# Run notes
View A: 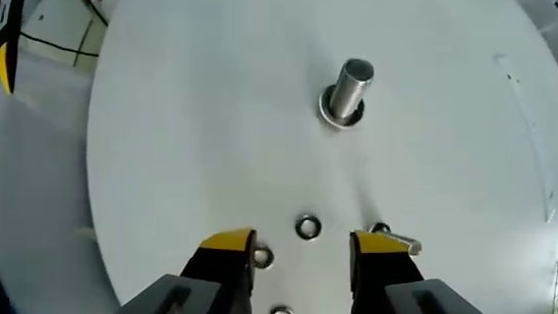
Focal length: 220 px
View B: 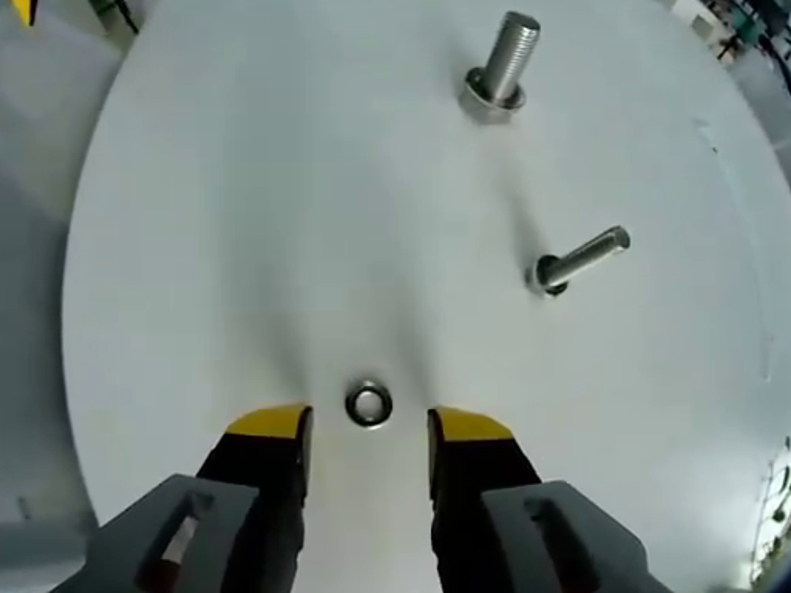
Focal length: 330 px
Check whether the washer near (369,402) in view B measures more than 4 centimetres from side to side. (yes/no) no
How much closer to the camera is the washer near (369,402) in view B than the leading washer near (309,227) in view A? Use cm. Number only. 2.4
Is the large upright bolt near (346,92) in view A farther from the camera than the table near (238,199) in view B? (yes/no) no
